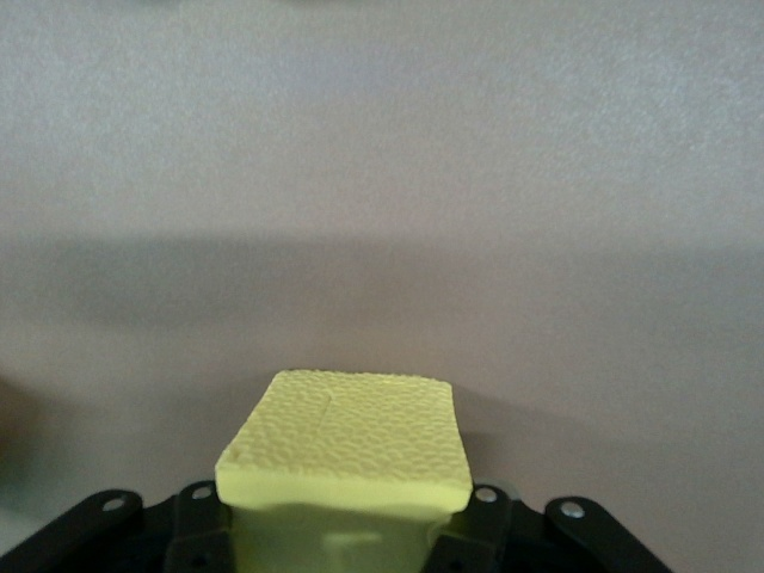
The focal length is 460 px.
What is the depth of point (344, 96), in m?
0.137
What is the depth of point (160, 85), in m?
0.141
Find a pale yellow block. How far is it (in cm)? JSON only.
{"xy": [336, 441], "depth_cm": 11.8}
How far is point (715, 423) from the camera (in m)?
0.149
